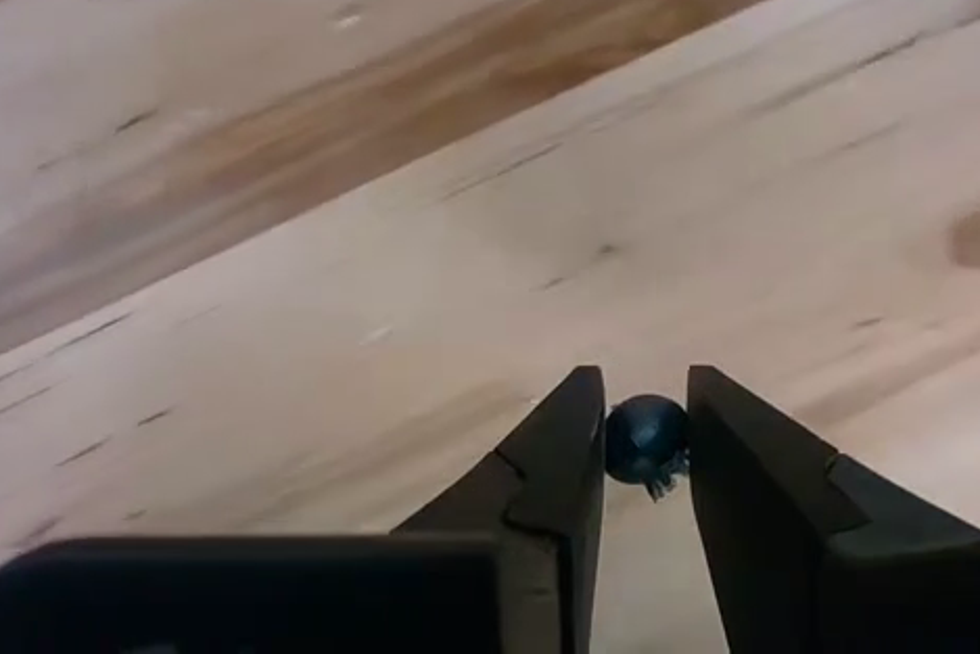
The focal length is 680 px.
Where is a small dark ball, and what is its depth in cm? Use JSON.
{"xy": [646, 423], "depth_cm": 10.6}
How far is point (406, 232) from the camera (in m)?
0.118
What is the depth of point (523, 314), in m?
0.131
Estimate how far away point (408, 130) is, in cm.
10.9
